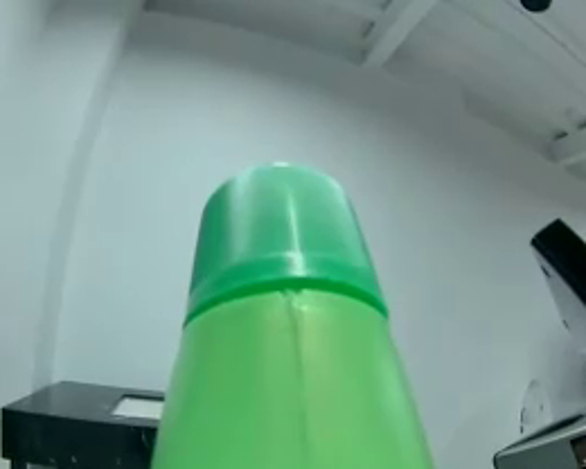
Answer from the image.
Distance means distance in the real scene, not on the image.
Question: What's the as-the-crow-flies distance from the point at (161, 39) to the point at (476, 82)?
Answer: about 1.88 meters

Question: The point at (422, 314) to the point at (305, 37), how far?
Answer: about 1.62 meters

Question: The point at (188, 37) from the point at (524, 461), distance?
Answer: about 1.99 meters

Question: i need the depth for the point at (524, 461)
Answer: about 0.21 meters

